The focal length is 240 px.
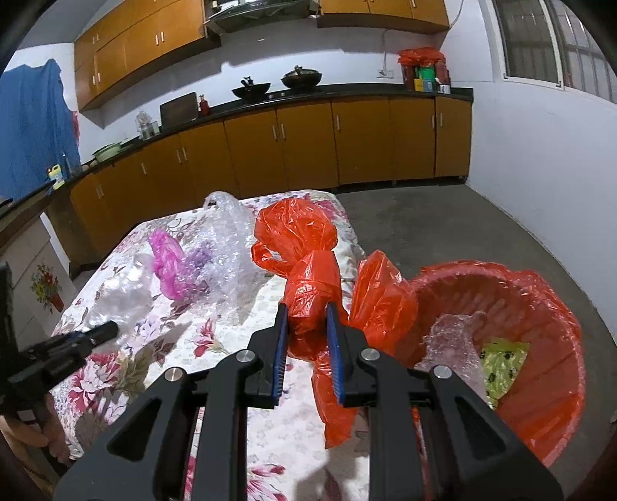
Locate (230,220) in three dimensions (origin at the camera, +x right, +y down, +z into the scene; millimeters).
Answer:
(-97, -37, 285)

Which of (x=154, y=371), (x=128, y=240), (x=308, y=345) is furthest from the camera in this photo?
(x=128, y=240)

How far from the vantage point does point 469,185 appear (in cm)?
166.6

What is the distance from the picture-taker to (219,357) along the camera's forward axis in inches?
8.31

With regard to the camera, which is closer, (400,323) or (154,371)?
(400,323)

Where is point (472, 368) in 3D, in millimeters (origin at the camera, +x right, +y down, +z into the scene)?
(225, 162, 238)

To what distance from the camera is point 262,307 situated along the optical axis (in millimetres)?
265

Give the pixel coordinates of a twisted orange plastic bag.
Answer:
(309,262)

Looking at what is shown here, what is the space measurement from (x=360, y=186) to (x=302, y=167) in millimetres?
482

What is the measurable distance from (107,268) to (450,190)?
2.095 metres

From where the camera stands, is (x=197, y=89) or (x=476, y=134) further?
(x=197, y=89)

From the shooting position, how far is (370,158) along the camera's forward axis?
63.19 inches

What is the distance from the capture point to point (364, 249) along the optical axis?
1168mm

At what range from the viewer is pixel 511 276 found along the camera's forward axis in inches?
9.16

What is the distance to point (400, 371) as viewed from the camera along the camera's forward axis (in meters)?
0.067

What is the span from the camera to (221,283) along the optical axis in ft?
0.880

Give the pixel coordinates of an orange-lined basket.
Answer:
(540, 301)

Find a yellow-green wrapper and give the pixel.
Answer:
(501, 362)

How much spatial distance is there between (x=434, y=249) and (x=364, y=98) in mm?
1098

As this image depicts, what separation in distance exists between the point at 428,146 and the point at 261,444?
194.4cm
